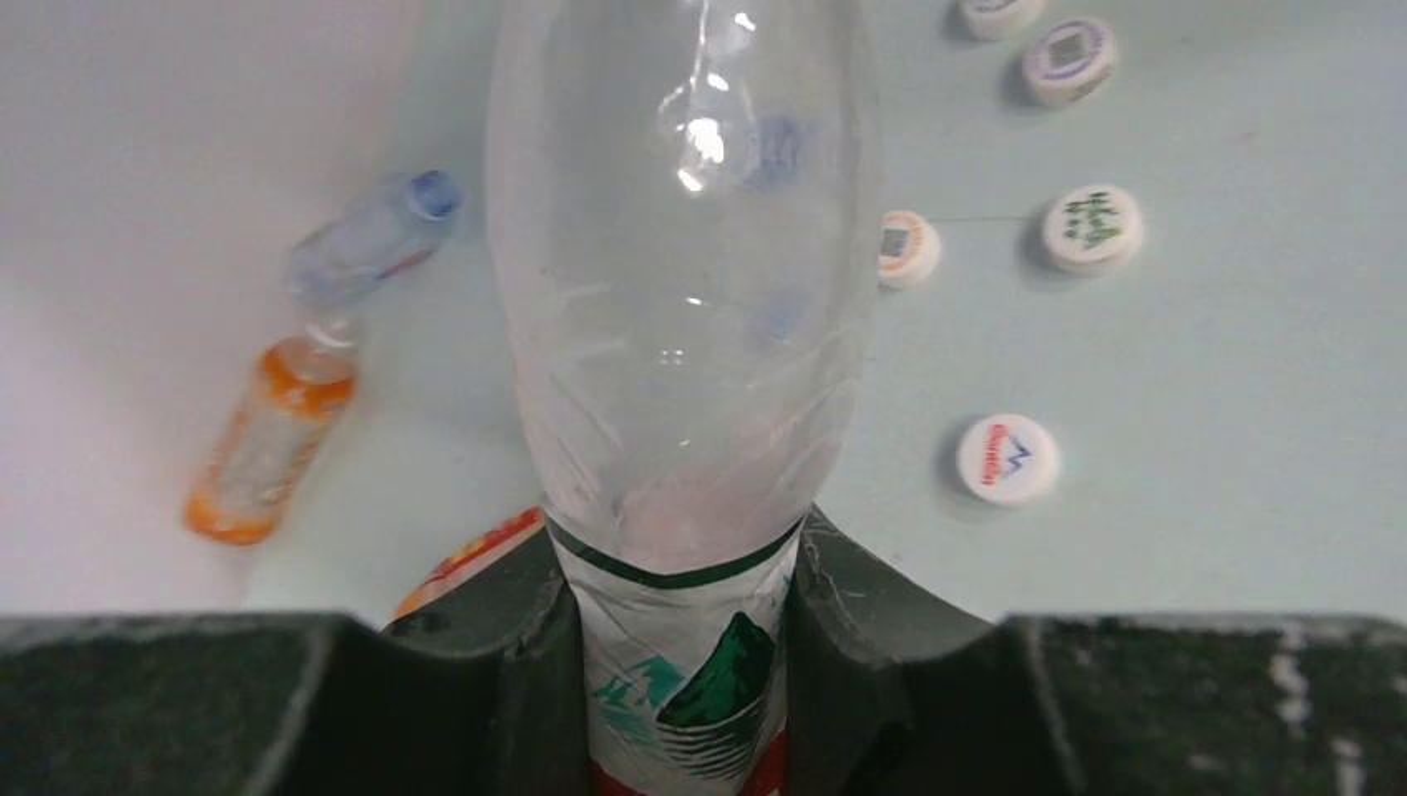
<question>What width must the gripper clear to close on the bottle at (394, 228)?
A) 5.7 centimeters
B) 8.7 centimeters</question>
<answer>A</answer>
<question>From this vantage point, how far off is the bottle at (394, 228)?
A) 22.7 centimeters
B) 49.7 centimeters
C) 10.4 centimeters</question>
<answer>B</answer>
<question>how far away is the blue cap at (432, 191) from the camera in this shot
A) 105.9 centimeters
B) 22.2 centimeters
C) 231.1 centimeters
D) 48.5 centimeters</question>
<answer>D</answer>
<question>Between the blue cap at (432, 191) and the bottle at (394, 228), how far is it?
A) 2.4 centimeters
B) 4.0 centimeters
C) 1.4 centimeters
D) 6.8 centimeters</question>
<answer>B</answer>
